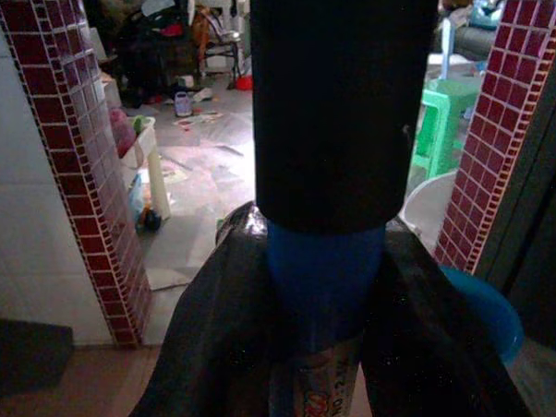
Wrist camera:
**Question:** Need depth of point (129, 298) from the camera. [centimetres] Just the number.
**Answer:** 90.1

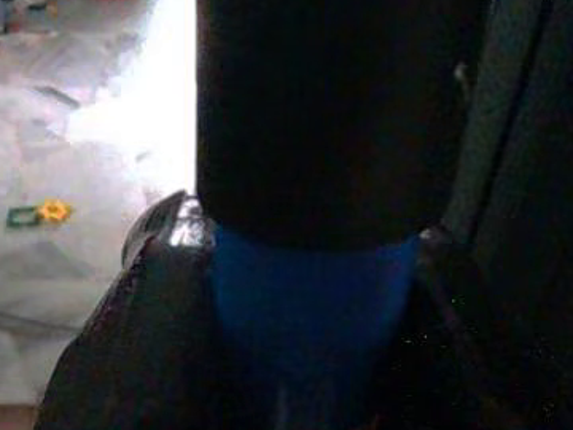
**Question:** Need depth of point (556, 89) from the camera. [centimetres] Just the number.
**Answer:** 83.0

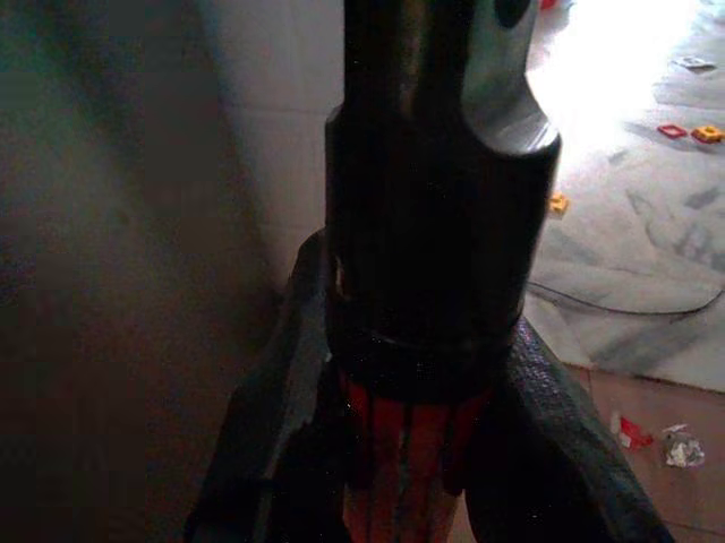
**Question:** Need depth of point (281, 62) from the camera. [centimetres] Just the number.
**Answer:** 64.5

